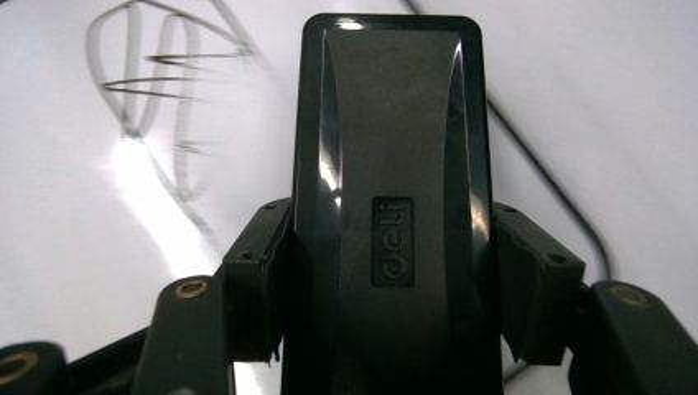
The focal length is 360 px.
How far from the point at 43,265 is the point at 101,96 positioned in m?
0.059

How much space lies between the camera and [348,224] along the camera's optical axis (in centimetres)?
7.7

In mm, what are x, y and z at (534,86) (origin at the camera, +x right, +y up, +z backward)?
(66, 40, -127)

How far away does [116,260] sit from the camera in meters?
0.112

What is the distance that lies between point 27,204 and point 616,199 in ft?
0.639

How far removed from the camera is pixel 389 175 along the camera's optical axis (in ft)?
0.257

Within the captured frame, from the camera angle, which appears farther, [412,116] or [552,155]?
[552,155]

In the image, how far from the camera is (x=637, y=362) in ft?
0.152

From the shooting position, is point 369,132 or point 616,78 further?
point 616,78

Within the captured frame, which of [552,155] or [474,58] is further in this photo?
[552,155]

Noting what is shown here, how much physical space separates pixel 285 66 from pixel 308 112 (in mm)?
52

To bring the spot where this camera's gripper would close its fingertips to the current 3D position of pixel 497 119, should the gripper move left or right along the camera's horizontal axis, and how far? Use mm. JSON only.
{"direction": "right", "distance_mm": 42}

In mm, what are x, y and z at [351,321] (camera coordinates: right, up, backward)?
(1, -25, -73)

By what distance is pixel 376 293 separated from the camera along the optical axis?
0.074 metres

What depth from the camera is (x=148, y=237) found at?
11.4 cm

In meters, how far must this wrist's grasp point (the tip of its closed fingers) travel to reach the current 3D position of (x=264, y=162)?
0.041

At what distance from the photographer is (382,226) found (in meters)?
0.076

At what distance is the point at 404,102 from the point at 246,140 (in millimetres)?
61

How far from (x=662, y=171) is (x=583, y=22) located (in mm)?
61

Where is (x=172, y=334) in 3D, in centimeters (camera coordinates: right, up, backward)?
(-2.5, -1.9, -5.0)

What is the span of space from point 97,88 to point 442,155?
122 millimetres

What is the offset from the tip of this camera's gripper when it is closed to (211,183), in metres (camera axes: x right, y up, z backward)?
(-0.054, 0.011, -0.005)

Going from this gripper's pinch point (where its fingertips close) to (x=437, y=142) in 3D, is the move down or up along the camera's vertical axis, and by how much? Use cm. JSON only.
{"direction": "up", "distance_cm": 1.9}

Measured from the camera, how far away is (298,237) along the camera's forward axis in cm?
7.8

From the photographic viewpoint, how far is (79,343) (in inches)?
4.22
